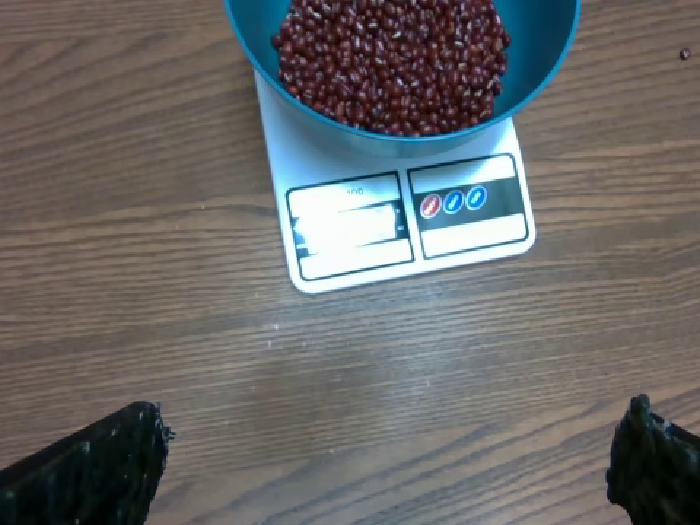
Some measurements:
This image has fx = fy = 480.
Operator: Which one's further back, the spot at (63,448) or the scale at (410,219)?
Robot: the scale at (410,219)
Operator: Is the bowl at (541,43) further back in the scene than the spot at (358,455)?
Robot: no
Operator: what depth is the spot at (99,312) at
Robot: approximately 0.295 m
Operator: For this image, determine the depth of the spot at (331,328).
Robot: approximately 0.292 m
Operator: Range to the spot at (153,91)?
Robot: approximately 0.319 m
Operator: Is the spot at (579,461) less than 0.2 m away from where the picture was taken?
Robot: no
